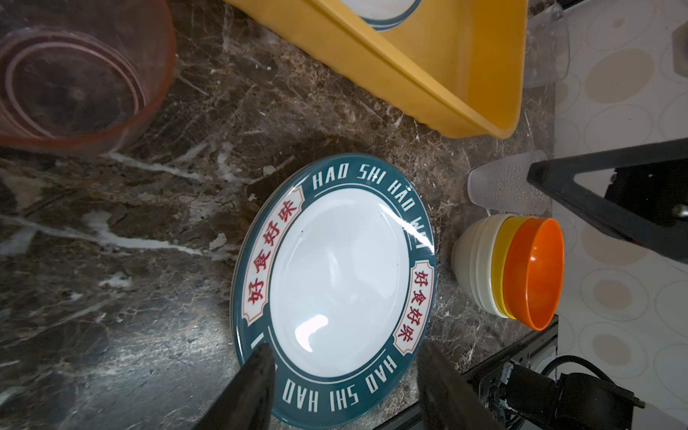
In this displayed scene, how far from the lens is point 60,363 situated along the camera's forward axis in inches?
5.11

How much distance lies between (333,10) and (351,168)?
97 millimetres

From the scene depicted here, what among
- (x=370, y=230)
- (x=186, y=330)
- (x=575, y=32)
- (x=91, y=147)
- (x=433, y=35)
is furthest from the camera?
(x=575, y=32)

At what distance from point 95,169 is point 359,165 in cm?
16.2

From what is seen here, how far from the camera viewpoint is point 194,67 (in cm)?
16.1

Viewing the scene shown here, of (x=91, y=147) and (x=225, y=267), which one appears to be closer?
(x=91, y=147)

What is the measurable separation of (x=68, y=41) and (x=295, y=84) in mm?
125

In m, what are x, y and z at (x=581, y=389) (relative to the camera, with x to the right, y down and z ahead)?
(0.319, 0.219, 0.343)

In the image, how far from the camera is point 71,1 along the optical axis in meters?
0.129

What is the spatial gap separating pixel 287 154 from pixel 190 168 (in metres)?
0.067

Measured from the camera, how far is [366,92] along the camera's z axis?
0.812 ft

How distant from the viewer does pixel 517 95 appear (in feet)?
0.939

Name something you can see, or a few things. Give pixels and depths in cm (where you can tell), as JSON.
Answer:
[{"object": "clear cup", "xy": [543, 51]}, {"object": "pinkish cup", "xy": [62, 76], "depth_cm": 12.7}, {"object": "greyish cup", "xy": [504, 190], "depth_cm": 31.6}]

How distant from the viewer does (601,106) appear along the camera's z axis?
0.579 m

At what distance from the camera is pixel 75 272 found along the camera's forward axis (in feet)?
0.434

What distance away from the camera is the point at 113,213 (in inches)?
5.52

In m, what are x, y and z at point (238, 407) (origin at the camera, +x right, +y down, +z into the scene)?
(-0.027, 0.046, 0.066)

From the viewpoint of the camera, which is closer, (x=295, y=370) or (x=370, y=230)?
(x=295, y=370)
